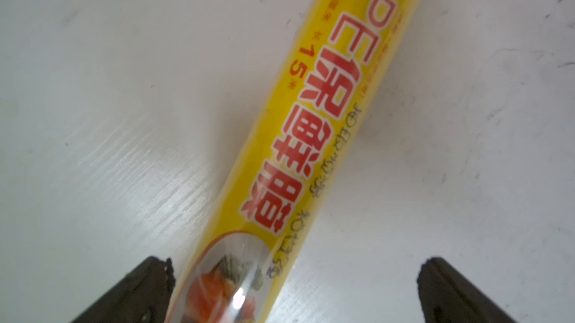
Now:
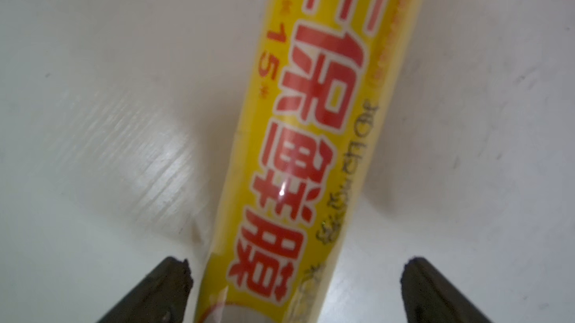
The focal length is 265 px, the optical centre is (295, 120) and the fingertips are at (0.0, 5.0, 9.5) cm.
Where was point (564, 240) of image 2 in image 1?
[535, 253]
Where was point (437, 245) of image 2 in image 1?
[427, 245]
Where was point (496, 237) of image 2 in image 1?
[478, 244]
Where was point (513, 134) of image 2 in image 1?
[487, 159]
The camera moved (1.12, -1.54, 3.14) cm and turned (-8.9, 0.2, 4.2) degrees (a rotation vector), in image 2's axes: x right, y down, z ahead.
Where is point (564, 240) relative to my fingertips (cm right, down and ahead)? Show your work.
Same point in image 1: (535, 253)
Lens distortion: small
With the camera's turn undone = (535, 253) rotated by (8.9, -0.2, -4.2) degrees = (527, 188)
Disparity in y = 188 - 240 = -52 px
Pixels from centre = 188 - 120 = 68 px
Depth = (focal length * move down - pixels from centre * move ahead) / disparity = (265 * (-1.54) - 68 * 3.14) / (-52) = (-408.1 - 213.52) / (-52) = -621.62 / (-52) = 12.0 cm
Right of the camera: about 12.2 cm
Down from the camera: about 5.1 cm
Offset = (right, down, depth) - fingertips = (12.2, 5.1, 12.0) - (0.0, 5.0, 9.5) = (12.2, 0.1, 2.5) cm
Between the fingers? no
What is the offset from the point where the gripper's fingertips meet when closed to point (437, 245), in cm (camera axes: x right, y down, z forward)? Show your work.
Same point in image 1: (427, 245)
Lens distortion: small
With the camera's turn undone = (427, 245) rotated by (8.9, -0.2, -4.2) degrees = (425, 188)
Disparity in y = 188 - 245 = -57 px
Pixels from centre = 188 - 120 = 68 px
Depth = (focal length * move down - pixels from centre * move ahead) / disparity = (265 * (-1.54) - 68 * 3.14) / (-57) = (-408.1 - 213.52) / (-57) = -621.62 / (-57) = 10.9 cm
Right of the camera: about 5.9 cm
Down from the camera: about 4.8 cm
Offset = (right, down, depth) - fingertips = (5.9, 4.8, 10.9) - (0.0, 5.0, 9.5) = (5.9, -0.2, 1.4) cm
Between the fingers? no
